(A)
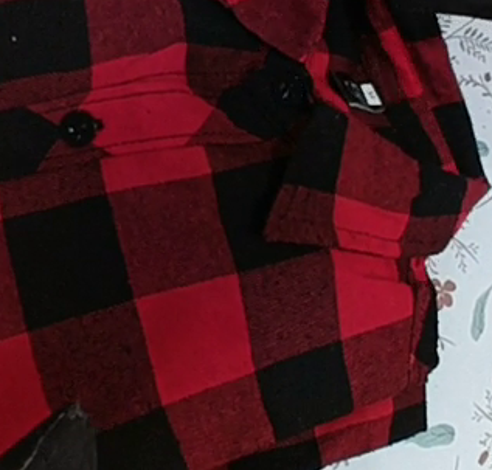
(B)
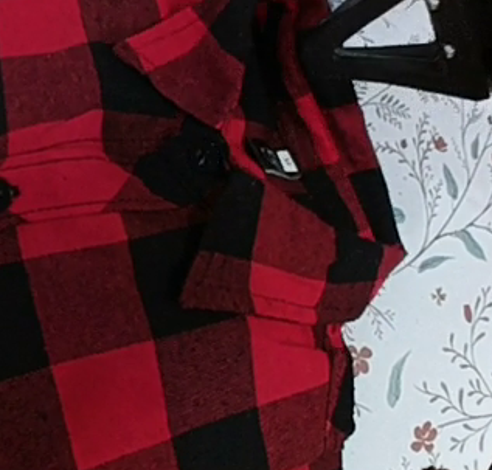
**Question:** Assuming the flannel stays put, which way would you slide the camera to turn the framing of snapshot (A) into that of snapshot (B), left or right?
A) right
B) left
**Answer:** A)

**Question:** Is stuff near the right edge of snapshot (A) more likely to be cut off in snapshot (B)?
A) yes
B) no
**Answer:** B)

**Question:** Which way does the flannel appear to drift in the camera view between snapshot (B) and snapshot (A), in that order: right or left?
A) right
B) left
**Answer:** A)

